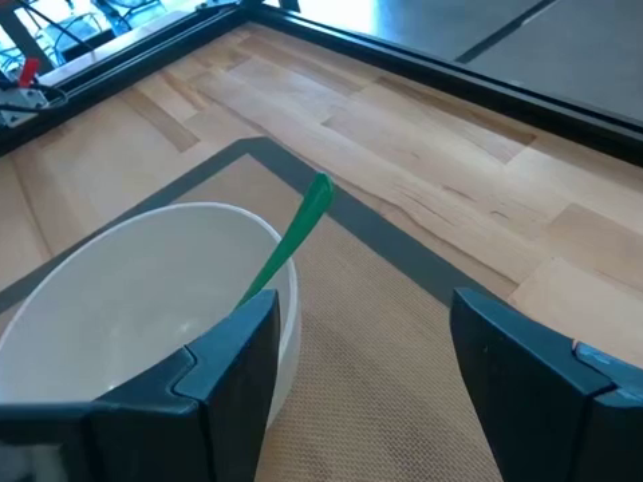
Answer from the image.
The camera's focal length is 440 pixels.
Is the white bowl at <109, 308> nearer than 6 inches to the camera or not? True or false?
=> false
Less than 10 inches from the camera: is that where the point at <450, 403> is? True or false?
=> true
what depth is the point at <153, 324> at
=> It's roughly 10.1 inches from the lens.
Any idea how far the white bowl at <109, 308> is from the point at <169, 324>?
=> That's roughly 1.3 inches.
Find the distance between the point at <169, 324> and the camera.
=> Somewhere near 10.1 inches.
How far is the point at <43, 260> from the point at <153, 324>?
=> Looks like 7.0 inches.
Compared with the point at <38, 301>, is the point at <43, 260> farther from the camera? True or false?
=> true
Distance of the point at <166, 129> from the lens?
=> 18.1 inches from the camera.
